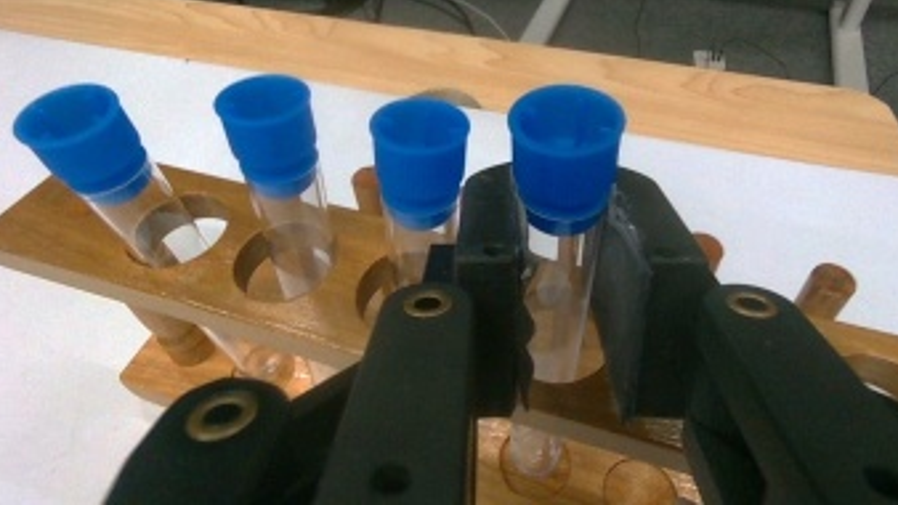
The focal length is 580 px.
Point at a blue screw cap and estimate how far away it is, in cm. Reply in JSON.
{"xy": [75, 126], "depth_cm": 10.3}
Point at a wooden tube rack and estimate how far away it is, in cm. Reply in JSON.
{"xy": [46, 237], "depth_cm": 13.4}
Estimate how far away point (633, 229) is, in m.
0.079
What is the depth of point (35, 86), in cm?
32.8
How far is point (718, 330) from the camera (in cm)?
6.4
